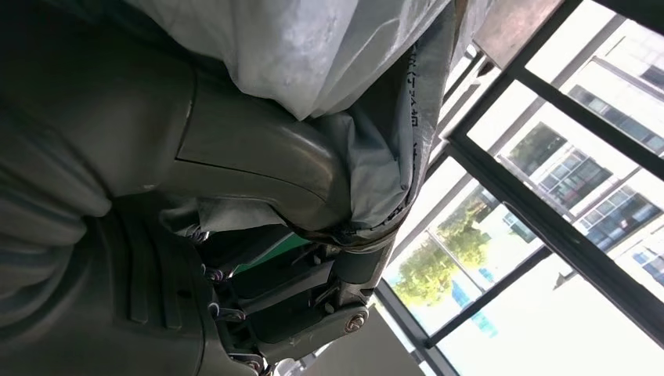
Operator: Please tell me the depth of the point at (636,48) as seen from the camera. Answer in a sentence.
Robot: From the look of it, the point at (636,48) is 1.7 m from the camera.
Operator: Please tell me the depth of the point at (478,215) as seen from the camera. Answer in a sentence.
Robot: From the look of it, the point at (478,215) is 2.1 m from the camera.
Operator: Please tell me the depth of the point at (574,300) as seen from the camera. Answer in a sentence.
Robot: From the look of it, the point at (574,300) is 1.8 m from the camera.
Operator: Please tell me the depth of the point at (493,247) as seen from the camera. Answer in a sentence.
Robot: From the look of it, the point at (493,247) is 2.0 m from the camera.
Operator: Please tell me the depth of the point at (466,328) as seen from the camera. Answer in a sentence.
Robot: From the look of it, the point at (466,328) is 2.1 m from the camera.
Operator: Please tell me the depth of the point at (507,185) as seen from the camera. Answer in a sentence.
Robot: From the look of it, the point at (507,185) is 1.9 m from the camera.
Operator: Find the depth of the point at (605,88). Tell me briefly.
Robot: The depth of the point at (605,88) is 1.7 m.
